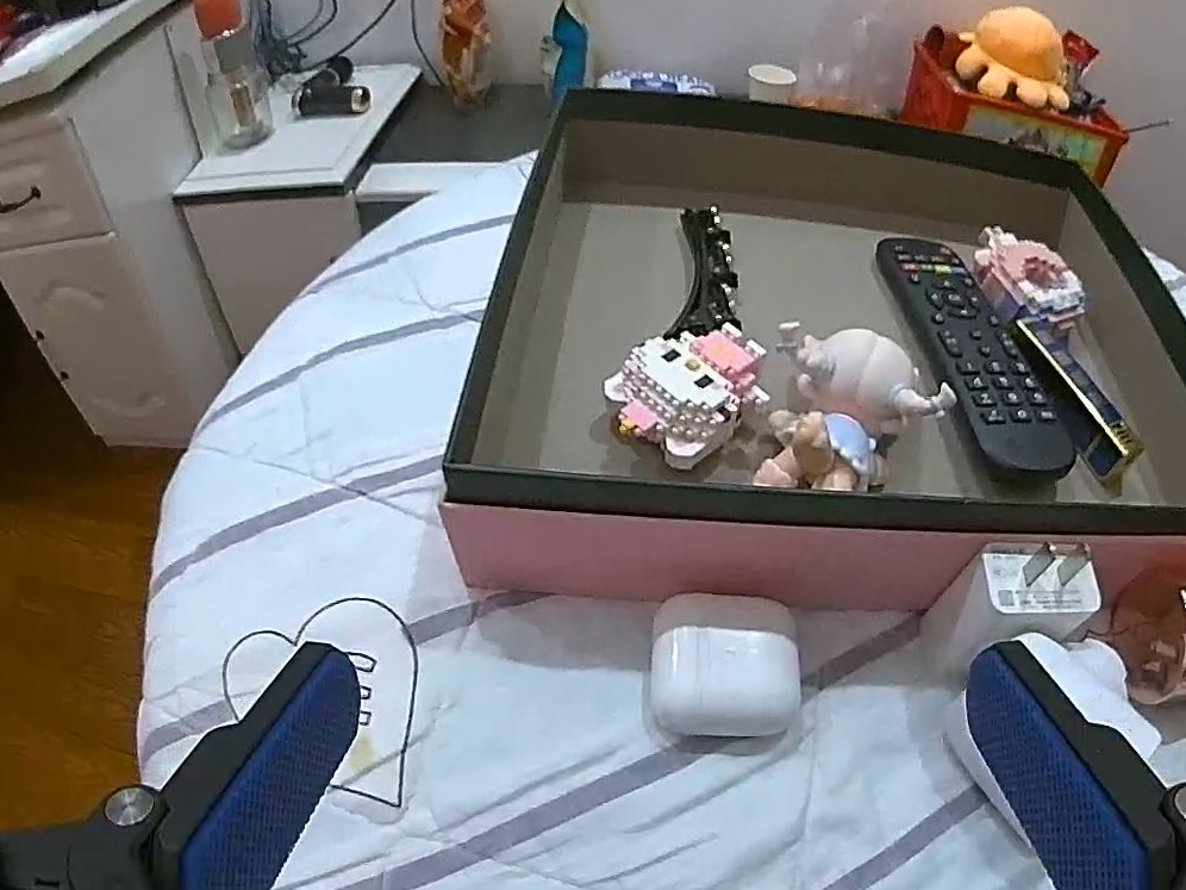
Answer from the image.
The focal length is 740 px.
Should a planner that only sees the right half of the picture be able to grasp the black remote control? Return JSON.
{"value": "yes"}

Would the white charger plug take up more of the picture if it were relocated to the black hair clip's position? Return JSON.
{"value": "no"}

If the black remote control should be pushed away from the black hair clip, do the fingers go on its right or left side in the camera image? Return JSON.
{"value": "left"}

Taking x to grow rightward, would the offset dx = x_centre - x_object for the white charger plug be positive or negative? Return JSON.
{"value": "negative"}

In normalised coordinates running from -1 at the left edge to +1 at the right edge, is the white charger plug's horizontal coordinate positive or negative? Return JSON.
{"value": "positive"}

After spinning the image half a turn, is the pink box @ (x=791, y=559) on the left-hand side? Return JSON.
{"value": "yes"}

